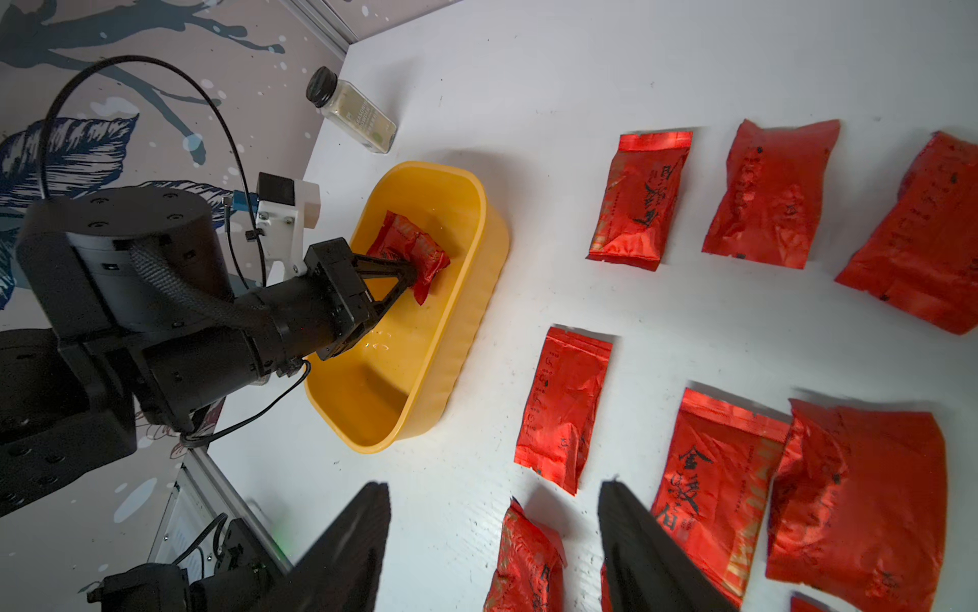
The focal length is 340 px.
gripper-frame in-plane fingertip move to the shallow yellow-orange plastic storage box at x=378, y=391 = 0.123 metres to the left, 0.158 metres down
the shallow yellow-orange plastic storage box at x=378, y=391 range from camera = 0.371 metres
